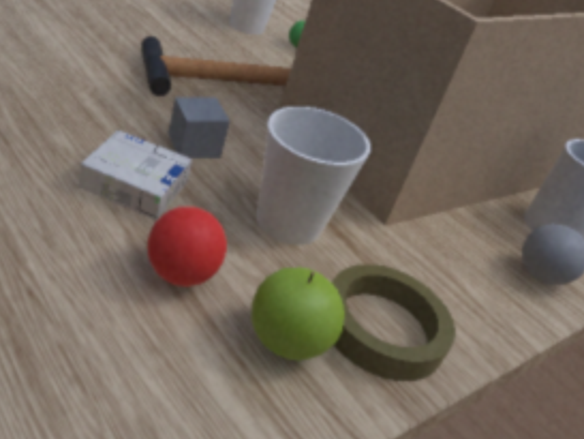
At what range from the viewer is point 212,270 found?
0.523 m

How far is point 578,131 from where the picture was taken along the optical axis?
0.794m

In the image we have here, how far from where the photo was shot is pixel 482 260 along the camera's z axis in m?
0.690

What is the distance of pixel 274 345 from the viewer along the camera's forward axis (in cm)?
49.3

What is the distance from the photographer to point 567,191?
2.347ft

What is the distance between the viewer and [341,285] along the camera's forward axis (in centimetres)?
56.5

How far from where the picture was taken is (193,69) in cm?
80.9

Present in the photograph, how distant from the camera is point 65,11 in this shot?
88.5cm
